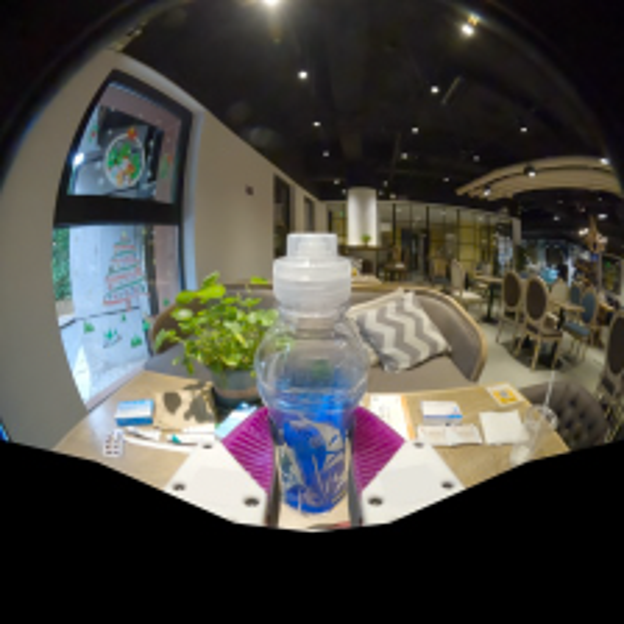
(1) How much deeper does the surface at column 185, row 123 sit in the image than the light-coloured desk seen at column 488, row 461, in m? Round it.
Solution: 1.0 m
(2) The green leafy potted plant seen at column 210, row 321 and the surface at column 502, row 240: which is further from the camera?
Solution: the surface at column 502, row 240
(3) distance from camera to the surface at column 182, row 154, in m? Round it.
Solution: 1.4 m
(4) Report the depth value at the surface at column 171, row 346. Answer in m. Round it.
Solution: 1.3 m
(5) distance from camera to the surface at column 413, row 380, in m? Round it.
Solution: 1.0 m
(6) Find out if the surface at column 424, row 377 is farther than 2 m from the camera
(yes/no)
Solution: no
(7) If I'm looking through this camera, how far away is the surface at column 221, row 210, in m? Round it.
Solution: 2.0 m
